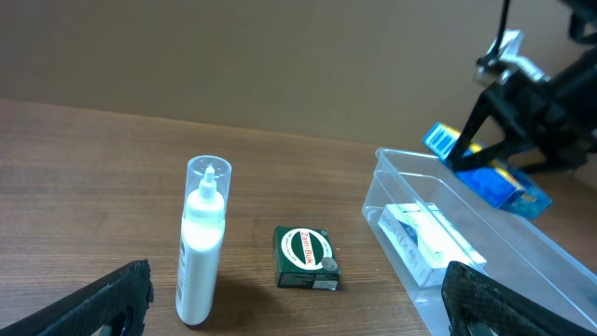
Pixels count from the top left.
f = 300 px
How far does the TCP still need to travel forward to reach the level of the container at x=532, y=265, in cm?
approx. 17.1 centimetres
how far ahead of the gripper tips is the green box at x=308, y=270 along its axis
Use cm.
approx. 15.4 centimetres
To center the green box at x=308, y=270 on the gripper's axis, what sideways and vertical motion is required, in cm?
0.9 centimetres right, 15.0 centimetres down
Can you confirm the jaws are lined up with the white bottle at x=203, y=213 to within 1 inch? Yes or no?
no
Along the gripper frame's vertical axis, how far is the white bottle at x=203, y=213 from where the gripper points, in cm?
4.4 centimetres down
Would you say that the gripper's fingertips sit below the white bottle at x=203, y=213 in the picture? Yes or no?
yes
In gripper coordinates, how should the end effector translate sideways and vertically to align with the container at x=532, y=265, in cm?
24.8 centimetres right, 16.1 centimetres down
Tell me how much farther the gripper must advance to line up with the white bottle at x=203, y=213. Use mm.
approx. 98 millimetres
